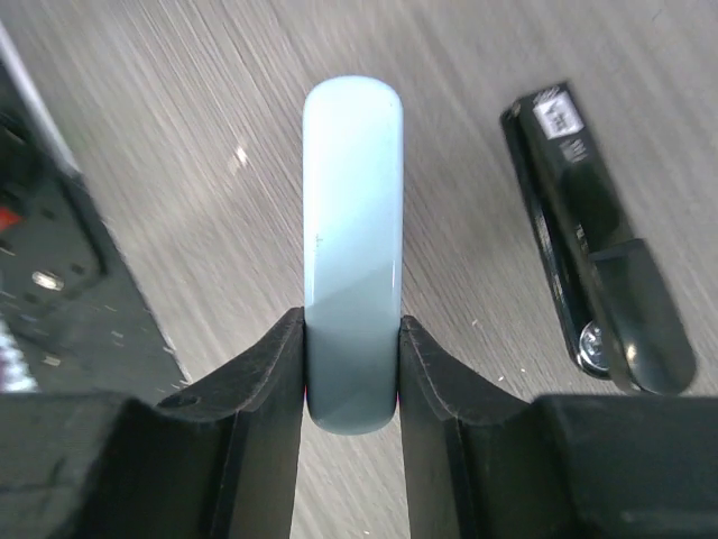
Depth estimate for the surface at (248, 120), please. Reply in plain English. I'd estimate 25.9 cm.
Depth estimate for the surface at (230, 203), please. Reply in plain English. I'd estimate 26.5 cm.
Depth estimate for the surface at (128, 338), please. Reply in plain English. I'd estimate 28.1 cm.
Depth estimate for the surface at (237, 349), please. Reply in plain English. I'd estimate 27.1 cm.
Depth estimate for the surface at (562, 310), please. Reply in plain English. I'd estimate 23.1 cm.
